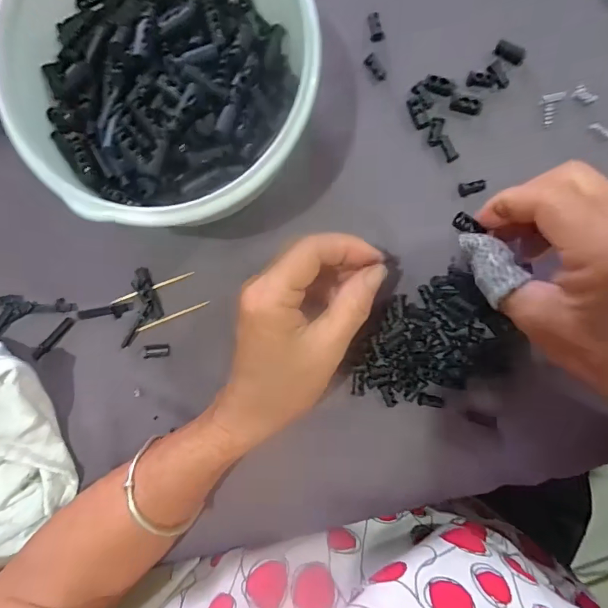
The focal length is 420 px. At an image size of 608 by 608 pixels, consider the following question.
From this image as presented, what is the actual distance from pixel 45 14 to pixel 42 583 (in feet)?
1.052

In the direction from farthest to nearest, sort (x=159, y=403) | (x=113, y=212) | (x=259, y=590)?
1. (x=159, y=403)
2. (x=259, y=590)
3. (x=113, y=212)

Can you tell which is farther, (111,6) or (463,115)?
(463,115)

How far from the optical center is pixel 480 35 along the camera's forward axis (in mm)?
285

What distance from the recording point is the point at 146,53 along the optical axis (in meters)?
0.213

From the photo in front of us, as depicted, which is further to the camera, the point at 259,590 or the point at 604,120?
the point at 604,120

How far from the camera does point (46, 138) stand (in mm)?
230

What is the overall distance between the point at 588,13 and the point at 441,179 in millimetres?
132

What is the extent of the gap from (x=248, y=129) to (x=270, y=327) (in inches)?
4.28

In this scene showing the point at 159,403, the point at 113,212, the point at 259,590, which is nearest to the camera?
the point at 113,212

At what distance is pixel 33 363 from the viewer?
27.4cm

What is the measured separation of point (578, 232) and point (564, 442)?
0.160m

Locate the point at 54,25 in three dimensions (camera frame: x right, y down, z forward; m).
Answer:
(-0.144, -0.159, 0.235)

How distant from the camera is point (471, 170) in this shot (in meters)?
0.286

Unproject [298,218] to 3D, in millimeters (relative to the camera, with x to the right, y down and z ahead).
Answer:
(-6, -56, 285)

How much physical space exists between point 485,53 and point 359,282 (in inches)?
7.02

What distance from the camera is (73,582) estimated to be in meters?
0.221

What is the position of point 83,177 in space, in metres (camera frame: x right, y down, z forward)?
(-0.129, -0.073, 0.236)

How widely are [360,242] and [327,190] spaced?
6.7 cm

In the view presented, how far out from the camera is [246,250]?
27.8 centimetres

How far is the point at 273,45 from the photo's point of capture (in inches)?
9.61

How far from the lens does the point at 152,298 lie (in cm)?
27.8

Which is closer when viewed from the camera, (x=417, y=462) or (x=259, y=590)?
(x=259, y=590)
